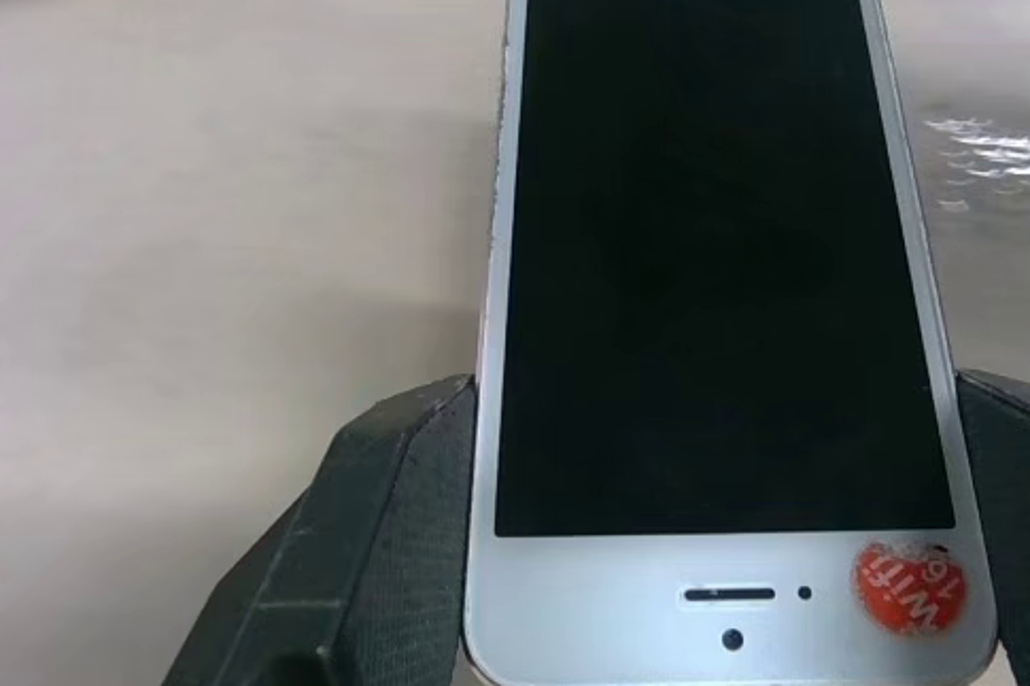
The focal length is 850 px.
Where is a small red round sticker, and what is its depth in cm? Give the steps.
Pixel: (910, 589)
Endpoints: (856, 587), (966, 592)
Size in the image = √((966 - 856)² + (592 - 587)²) = 110 px
Physical size ≈ 1.2 cm
Distance = focal length · physical size / size in the image = 850 · 1.2 / 110 = 9.3 cm
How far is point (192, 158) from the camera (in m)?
0.177
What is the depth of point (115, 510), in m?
0.129
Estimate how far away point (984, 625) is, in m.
0.090
